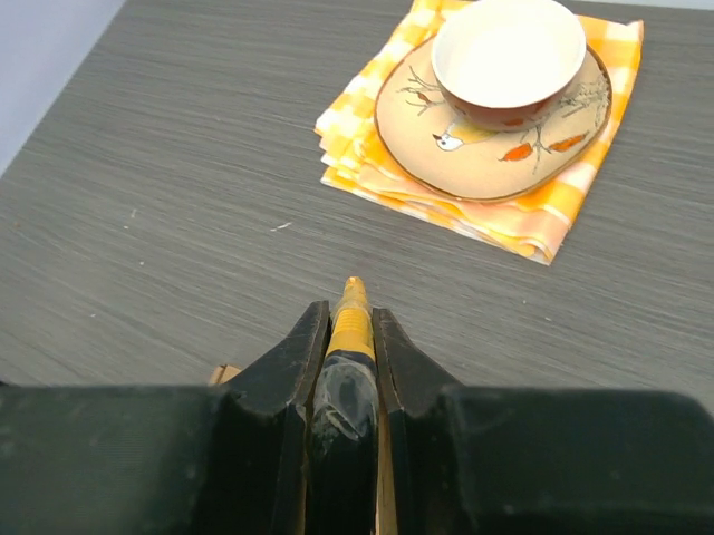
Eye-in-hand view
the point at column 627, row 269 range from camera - 335 millimetres
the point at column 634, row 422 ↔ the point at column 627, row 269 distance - 356 millimetres
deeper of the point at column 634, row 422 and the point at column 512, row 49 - the point at column 512, row 49
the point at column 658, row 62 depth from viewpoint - 390 millimetres
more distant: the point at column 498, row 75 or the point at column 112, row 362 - the point at column 112, row 362
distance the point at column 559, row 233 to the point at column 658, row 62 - 201 millimetres
